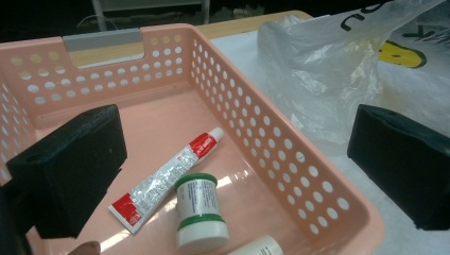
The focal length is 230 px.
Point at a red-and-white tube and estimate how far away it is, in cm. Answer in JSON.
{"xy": [133, 209], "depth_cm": 19.8}
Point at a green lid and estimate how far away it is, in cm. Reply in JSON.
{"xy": [201, 175], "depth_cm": 19.6}
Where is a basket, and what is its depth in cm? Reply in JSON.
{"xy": [180, 92], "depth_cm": 32.0}
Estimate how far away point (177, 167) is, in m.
0.226
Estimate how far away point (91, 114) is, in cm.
7.3
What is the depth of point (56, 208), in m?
0.054
